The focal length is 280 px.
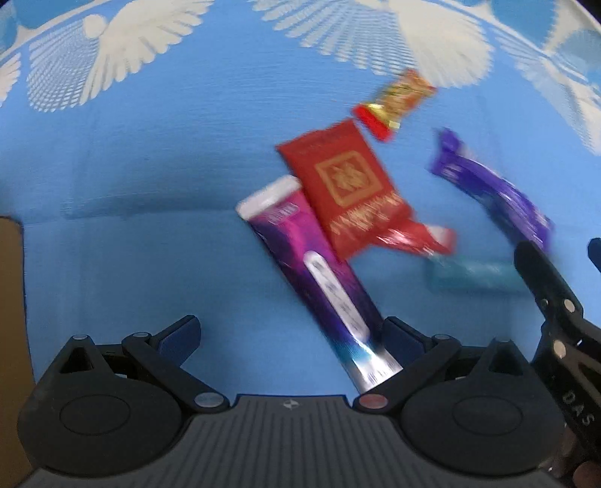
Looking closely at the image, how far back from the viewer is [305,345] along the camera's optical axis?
0.492 feet

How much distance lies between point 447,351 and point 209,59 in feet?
0.767

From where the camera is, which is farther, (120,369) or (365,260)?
(365,260)

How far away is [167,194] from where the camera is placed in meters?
0.158

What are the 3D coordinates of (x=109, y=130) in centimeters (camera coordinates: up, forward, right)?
(9.1, 16.2, -13.8)

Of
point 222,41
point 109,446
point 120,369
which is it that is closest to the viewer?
point 109,446

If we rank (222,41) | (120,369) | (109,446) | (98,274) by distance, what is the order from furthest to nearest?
(222,41), (98,274), (120,369), (109,446)

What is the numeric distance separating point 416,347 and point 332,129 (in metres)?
0.134

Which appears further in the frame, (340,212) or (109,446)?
(340,212)

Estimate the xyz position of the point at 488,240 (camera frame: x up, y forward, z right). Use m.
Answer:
(0.007, 0.161, 0.135)

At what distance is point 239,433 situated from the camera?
1.90 inches

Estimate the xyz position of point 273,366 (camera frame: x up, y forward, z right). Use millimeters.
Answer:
(-65, 148, -11)

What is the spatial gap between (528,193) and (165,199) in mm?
274

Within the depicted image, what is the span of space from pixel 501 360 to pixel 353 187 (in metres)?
0.116

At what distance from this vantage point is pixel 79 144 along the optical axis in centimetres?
16.1

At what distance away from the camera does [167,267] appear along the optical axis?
0.500 ft

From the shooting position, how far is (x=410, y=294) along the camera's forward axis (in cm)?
15.5

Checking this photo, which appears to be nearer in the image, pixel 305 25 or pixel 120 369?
pixel 120 369

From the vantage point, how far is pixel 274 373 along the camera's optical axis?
5.80 inches

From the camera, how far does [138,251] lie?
153 mm

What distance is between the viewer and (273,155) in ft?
0.532

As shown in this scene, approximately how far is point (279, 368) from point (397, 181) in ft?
0.434

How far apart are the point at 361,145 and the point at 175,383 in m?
0.156
